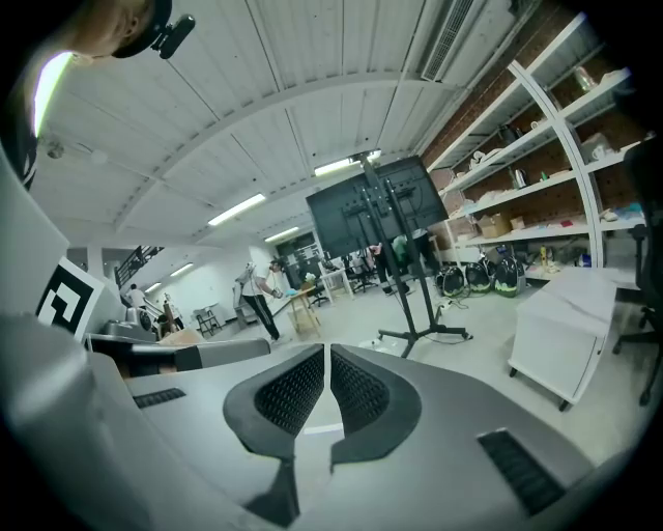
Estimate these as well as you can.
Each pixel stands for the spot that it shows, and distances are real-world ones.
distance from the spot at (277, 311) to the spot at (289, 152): 413 cm.
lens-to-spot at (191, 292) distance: 444 cm.
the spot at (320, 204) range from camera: 149 cm.
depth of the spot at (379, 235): 125 cm.
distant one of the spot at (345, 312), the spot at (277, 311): The spot at (277, 311).
